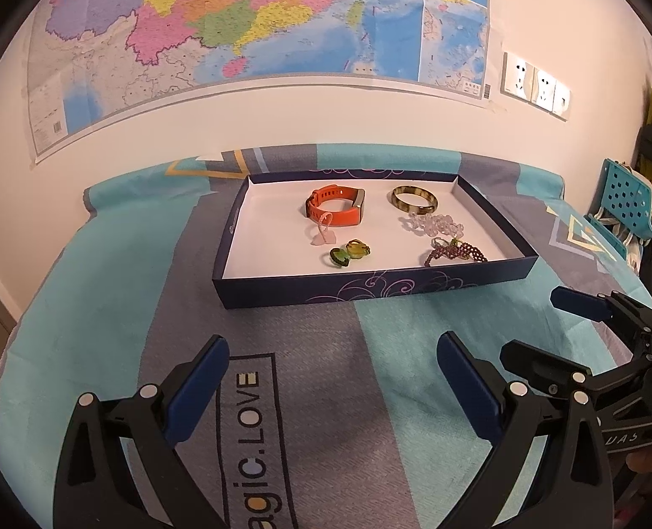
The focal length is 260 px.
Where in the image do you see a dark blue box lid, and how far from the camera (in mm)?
(372, 286), 188 mm

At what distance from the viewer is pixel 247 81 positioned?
289 mm

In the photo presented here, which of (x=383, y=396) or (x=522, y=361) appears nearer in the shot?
(x=522, y=361)

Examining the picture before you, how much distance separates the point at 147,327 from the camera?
169 millimetres

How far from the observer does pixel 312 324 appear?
184mm

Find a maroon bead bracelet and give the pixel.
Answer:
[454, 252]

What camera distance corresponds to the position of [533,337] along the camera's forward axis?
0.163 metres

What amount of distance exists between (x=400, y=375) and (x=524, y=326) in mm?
127

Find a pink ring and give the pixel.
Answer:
(324, 231)

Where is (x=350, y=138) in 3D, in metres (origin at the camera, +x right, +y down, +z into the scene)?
(0.038, -0.196, 0.368)

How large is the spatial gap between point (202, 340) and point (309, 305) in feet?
0.281

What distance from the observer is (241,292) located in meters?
0.178

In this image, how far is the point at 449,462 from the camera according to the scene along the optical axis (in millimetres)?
104

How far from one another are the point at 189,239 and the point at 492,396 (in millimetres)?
286

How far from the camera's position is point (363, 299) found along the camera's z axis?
0.651 feet

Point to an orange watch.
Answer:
(334, 206)

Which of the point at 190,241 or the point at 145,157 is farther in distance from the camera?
the point at 145,157

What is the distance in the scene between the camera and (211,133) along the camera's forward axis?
1.082ft

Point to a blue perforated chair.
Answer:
(625, 202)

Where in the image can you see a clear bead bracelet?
[431, 224]

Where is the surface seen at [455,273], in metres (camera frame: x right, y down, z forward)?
(0.104, 0.007, 0.190)

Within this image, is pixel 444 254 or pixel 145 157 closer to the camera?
pixel 444 254

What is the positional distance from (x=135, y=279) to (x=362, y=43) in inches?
16.39
